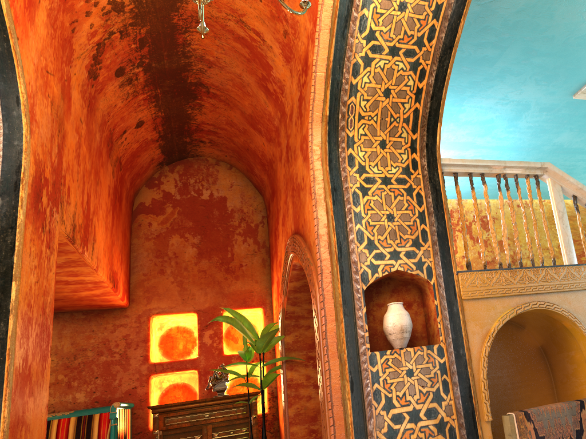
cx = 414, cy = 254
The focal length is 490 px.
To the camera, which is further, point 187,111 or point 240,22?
point 187,111

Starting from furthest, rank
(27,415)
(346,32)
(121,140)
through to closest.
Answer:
1. (121,140)
2. (346,32)
3. (27,415)

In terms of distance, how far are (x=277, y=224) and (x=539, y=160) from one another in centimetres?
452

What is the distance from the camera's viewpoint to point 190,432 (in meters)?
6.61

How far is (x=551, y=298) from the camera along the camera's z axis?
4.65m

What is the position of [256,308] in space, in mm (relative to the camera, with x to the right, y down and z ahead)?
(-2502, 894, 7975)

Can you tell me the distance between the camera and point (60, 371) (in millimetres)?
6753

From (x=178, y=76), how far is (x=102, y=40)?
1.35m

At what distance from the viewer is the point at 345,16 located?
381 cm

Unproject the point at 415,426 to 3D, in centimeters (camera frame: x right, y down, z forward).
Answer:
(6, 135, 384)

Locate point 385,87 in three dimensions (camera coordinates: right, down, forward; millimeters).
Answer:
(-239, -1456, 4255)

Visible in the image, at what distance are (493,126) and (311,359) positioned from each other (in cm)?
415

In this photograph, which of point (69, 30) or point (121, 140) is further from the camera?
point (121, 140)

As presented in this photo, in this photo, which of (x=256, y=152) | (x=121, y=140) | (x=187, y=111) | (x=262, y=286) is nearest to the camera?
(x=121, y=140)

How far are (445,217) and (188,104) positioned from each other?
4516mm

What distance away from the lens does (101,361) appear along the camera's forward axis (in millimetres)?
6953

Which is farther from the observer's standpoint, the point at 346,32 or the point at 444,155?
the point at 444,155

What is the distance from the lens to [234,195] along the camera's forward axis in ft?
27.2

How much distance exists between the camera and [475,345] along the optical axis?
167 inches

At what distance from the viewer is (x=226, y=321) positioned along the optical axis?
20.8ft

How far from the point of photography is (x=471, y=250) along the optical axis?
31.6 ft

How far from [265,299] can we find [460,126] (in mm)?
4122

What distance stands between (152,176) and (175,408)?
12.3 feet
